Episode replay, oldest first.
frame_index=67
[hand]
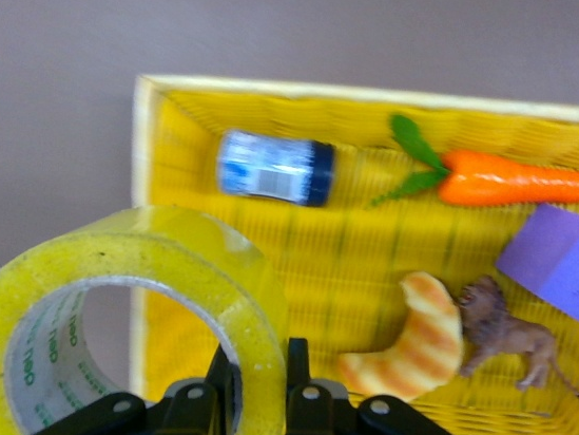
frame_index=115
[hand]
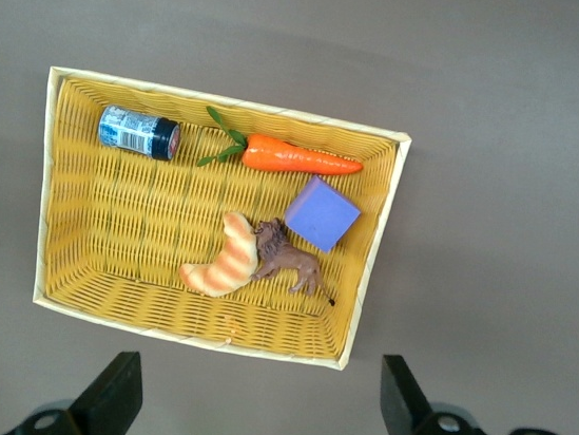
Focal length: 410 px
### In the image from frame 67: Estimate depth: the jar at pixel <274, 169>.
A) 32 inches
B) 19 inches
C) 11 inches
C) 11 inches

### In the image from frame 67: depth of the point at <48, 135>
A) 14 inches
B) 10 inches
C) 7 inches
A) 14 inches

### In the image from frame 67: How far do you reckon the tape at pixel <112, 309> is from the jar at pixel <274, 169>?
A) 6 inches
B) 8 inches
B) 8 inches

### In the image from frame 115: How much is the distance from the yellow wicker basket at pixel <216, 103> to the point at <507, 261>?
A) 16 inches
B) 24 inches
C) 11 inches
A) 16 inches

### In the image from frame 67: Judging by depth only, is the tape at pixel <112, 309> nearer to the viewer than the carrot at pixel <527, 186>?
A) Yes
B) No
B) No

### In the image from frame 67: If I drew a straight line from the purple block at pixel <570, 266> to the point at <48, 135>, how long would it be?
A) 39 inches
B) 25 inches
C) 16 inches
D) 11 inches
C) 16 inches

